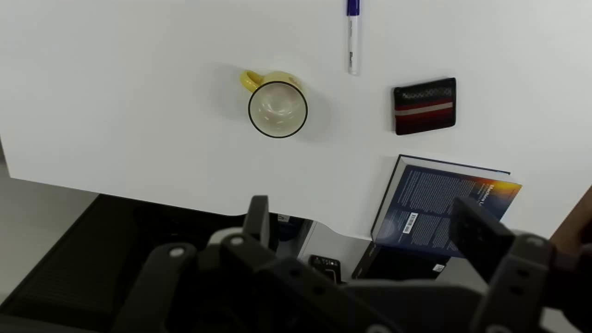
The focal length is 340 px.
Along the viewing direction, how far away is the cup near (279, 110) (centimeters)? About 59.9 centimeters from the camera.
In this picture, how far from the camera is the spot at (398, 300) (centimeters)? Depth: 9.1 centimeters.
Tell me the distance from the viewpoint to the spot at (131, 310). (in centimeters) Approximately 8.5 centimeters.
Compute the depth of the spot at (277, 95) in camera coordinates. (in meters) 0.594 meters.
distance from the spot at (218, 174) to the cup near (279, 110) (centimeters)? It comes to 20.6 centimeters.
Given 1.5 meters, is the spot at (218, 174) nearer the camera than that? yes
